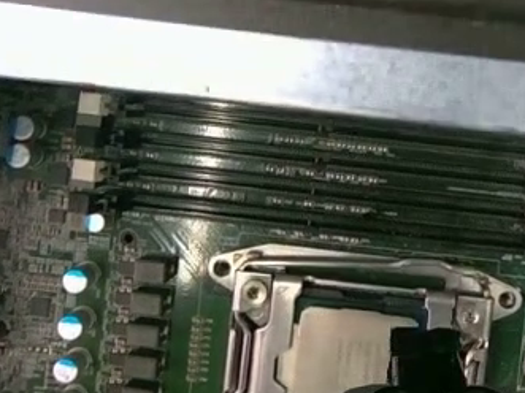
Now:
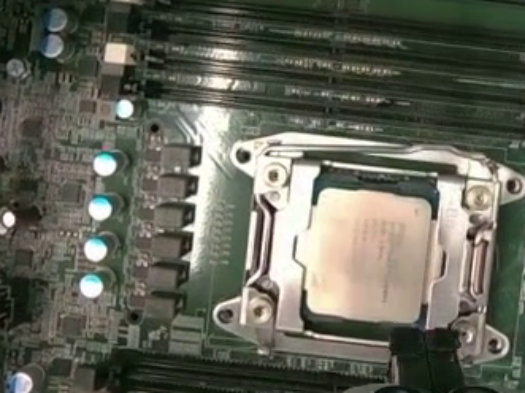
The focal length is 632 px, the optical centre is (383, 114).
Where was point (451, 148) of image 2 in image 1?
[440, 261]
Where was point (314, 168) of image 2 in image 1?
[296, 284]
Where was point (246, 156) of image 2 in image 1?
[225, 268]
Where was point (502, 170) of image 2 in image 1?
[494, 284]
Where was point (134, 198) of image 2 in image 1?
[106, 312]
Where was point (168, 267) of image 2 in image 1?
[143, 385]
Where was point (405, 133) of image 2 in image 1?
[392, 245]
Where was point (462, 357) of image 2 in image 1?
out of view
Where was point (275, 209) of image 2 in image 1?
[255, 326]
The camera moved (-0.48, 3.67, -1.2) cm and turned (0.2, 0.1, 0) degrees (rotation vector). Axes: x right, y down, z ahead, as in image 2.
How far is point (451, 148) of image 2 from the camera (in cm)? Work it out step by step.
Same point in image 1: (440, 261)
Lens distortion: small
Corrected for the turn = (440, 261) rotated by (-0.2, -0.1, 0) degrees = (439, 263)
Parallax in y = 263 - 148 = 115 px
Pixels from centre = 263 - 114 = 149 px
Depth = (focal length · move down - pixels from centre · move ahead) / parallax = (632 · 3.67 - 149 · (-1.2)) / 115 = (2319.44 - (-178.8)) / 115 = 2498.24 / 115 = 21.7 cm
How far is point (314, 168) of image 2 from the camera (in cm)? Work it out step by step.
Same point in image 1: (296, 284)
Lens distortion: small
Corrected for the turn = (296, 284) rotated by (-0.2, -0.1, 0) degrees = (295, 286)
Parallax in y = 286 - 168 = 118 px
Pixels from centre = 286 - 114 = 172 px
Depth = (focal length · move down - pixels from centre · move ahead) / parallax = (632 · 3.67 - 172 · (-1.2)) / 118 = (2319.44 - (-206.4)) / 118 = 2525.84 / 118 = 21.4 cm
